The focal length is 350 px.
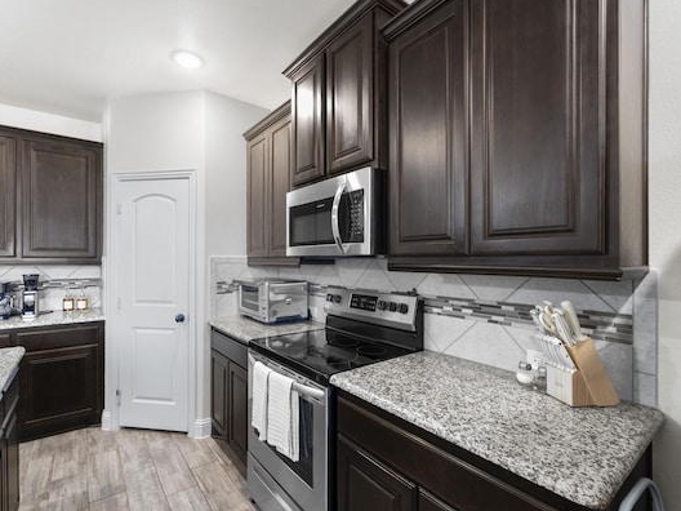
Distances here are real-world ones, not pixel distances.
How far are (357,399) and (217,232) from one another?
1998mm

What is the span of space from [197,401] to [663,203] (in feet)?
9.67

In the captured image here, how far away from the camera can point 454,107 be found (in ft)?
4.38

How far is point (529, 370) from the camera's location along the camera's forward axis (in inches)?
51.3

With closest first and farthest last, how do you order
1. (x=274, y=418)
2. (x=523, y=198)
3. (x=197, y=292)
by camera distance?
(x=523, y=198), (x=274, y=418), (x=197, y=292)

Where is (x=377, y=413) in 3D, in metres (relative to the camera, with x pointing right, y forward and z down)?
(0.13, 1.22, 0.56)

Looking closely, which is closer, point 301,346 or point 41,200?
point 301,346

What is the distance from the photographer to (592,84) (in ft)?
3.23

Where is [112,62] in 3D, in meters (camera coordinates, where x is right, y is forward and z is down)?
(-1.56, 2.32, -1.32)

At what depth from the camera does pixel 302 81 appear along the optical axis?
205cm

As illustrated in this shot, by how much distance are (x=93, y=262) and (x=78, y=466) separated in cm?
164

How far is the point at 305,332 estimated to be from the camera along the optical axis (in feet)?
7.25

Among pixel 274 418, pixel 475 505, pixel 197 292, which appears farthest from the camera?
pixel 197 292

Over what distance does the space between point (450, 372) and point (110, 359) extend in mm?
2698

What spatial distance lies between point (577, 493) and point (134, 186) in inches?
124

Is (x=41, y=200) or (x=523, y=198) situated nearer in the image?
(x=523, y=198)

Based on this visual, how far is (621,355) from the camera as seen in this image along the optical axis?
3.96ft

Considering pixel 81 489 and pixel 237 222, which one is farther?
pixel 237 222

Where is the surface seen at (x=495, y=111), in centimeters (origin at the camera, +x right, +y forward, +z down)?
(51, 120, -48)

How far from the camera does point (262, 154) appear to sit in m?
2.68

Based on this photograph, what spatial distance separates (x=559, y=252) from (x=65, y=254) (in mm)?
3492

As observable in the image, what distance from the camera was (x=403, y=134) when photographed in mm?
1528

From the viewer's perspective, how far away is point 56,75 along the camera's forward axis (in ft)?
8.04
